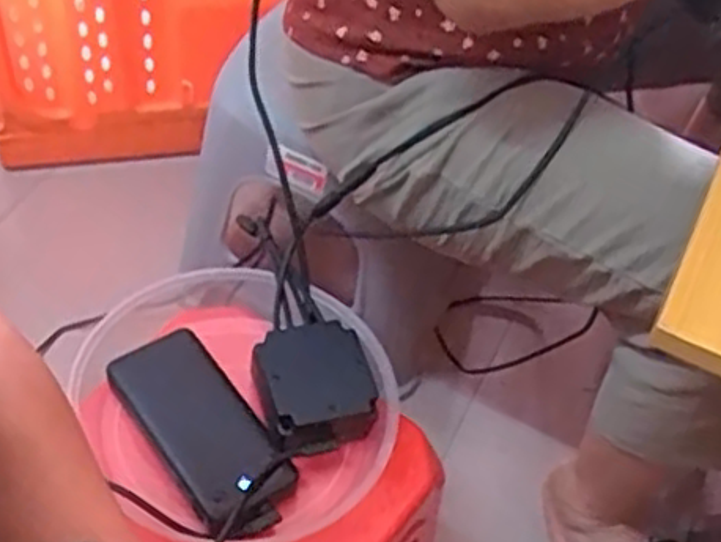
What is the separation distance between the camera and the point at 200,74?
3.647 ft

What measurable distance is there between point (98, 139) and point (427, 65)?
0.611 meters

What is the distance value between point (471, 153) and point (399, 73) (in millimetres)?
76

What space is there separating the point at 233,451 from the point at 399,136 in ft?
0.827

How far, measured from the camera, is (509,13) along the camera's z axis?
55.4 centimetres

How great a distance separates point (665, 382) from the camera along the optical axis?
2.215 ft

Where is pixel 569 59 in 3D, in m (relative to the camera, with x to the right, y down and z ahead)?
(0.152, -0.153, 0.717)

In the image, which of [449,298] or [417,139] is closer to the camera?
[417,139]

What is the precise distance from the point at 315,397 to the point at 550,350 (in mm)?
441

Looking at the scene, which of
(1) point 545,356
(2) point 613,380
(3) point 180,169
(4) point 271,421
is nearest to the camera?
(4) point 271,421

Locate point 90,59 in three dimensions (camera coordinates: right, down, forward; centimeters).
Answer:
(-30.0, -23.2, 105.8)

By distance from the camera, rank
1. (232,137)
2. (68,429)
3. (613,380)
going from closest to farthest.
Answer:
(68,429) → (613,380) → (232,137)

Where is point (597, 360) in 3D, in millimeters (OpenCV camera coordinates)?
(253, 96, 1009)

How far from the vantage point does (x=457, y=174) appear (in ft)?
2.238

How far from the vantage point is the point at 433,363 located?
41.48 inches

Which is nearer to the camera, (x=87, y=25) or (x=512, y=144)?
(x=512, y=144)

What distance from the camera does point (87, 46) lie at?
1.047 metres

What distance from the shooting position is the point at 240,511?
0.611 meters

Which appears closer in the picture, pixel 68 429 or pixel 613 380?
pixel 68 429

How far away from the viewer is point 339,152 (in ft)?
2.365

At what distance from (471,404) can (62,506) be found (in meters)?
0.778

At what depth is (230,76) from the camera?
861mm

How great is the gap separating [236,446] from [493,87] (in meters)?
0.311
